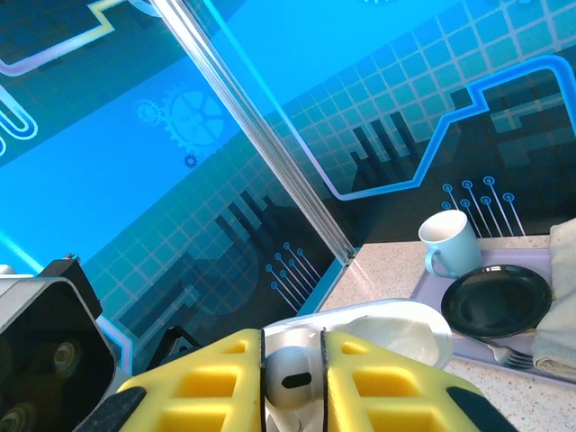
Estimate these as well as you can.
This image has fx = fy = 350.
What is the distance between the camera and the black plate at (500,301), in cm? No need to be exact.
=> ~53cm
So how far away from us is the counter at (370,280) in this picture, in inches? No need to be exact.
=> ~31in
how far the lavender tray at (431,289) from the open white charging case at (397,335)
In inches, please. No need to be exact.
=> ~24in
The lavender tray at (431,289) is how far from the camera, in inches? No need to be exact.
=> ~25in
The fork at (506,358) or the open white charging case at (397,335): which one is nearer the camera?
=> the open white charging case
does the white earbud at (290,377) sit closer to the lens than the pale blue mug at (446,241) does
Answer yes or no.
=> yes
